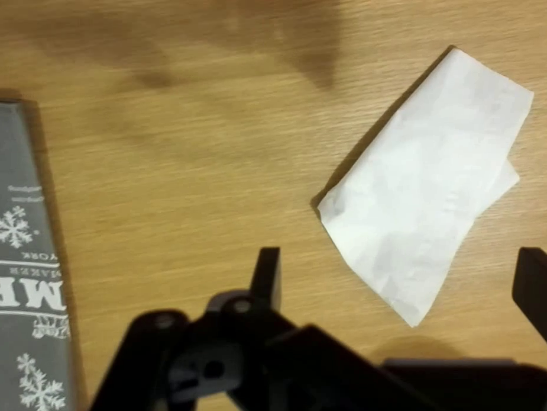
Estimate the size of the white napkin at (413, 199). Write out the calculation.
Real size ≈ 16.9 cm
Edges: (360, 277), (499, 74)
Size in pixels = √((499 − 360)² + (277 − 74)²) = 246 px
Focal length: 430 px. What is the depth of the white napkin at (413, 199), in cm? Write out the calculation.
Depth = focal length × real size ÷ size in pixels = 430 × 16.9 ÷ 246 = 29.5 cm
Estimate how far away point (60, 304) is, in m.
0.297
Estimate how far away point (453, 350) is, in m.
0.372
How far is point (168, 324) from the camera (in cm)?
10.5
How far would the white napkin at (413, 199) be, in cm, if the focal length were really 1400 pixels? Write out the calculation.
Depth = focal length × real size ÷ size in pixels = 1400 × 16.9 ÷ 246 = 96.2 cm
